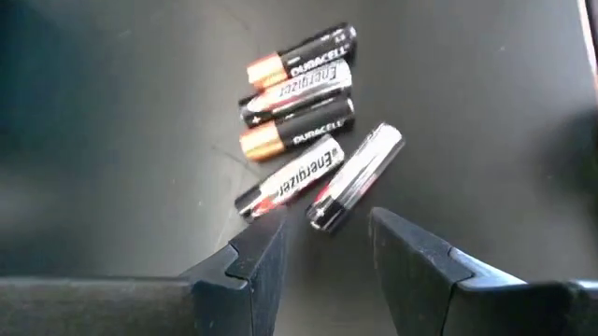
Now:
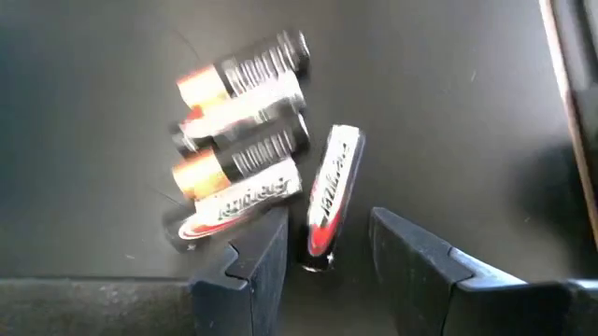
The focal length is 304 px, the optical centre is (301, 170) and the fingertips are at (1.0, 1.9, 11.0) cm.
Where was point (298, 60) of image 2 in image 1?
[347, 49]
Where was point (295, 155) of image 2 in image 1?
[342, 129]
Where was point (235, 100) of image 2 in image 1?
[293, 83]
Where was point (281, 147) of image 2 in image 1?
[330, 123]
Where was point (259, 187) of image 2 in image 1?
[310, 163]
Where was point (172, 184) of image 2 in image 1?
[237, 147]
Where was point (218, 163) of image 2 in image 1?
[277, 133]
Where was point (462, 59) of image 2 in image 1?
[494, 43]
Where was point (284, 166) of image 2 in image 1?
[330, 144]
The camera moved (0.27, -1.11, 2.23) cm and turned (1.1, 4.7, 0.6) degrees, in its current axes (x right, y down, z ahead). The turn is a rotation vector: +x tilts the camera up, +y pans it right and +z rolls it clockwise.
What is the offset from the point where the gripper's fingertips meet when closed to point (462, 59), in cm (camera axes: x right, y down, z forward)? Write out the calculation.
In image 1: (494, 43)
Lens distortion: small
Without the rotation = (494, 43) rotated by (-1.1, -4.7, -0.6) degrees = (458, 54)
Parallax in y = 54 - 59 = -5 px, too small to triangulate
Depth by eye ≈ 12.6 cm
Right of the camera ≈ 6.8 cm
Down from the camera ≈ -4.7 cm
Offset = (right, down, depth) - fingertips = (6.8, -4.7, 12.6) - (1.0, 1.9, 11.0) = (5.8, -6.6, 1.6) cm
Between the fingers? no
